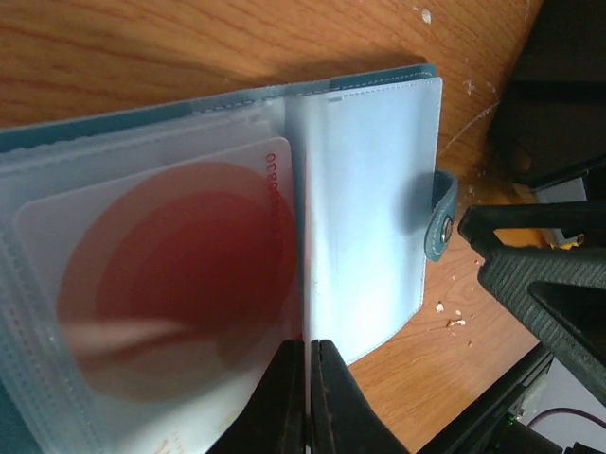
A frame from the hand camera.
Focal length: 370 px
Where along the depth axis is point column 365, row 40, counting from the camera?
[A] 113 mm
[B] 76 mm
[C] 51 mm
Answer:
A
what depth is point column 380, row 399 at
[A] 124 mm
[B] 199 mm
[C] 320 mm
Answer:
B
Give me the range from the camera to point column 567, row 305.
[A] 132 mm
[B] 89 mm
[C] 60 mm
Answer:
A
